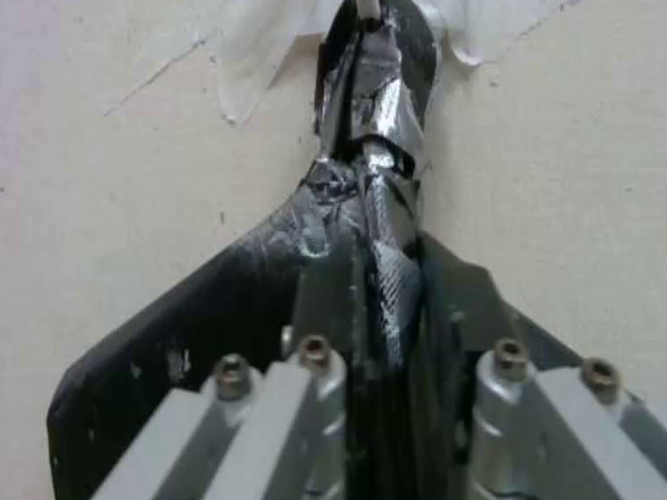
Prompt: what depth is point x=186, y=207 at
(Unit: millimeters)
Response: 191 mm

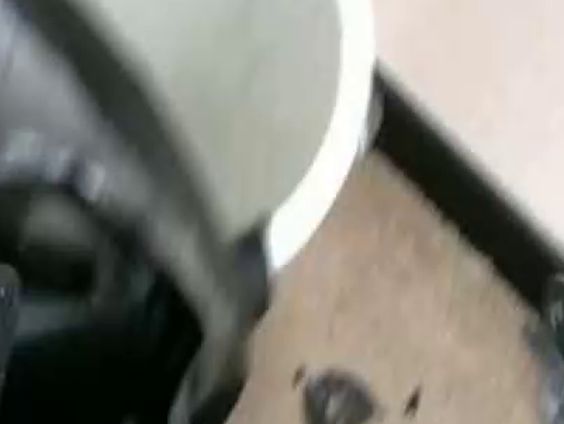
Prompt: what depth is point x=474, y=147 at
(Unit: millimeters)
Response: 625 mm

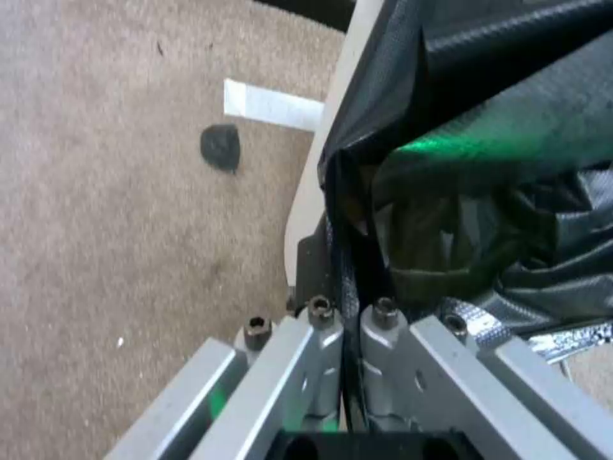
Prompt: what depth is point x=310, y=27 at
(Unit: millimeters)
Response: 534 mm

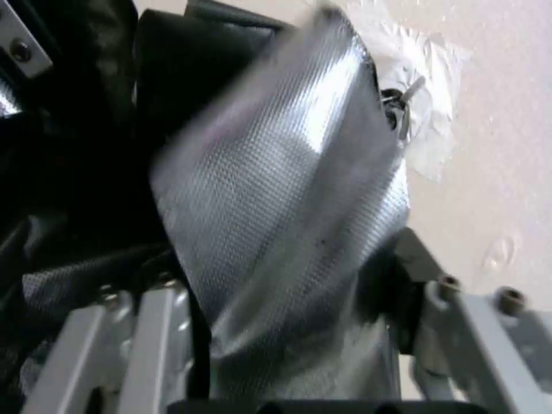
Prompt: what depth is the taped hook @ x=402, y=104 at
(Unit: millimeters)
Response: 268 mm

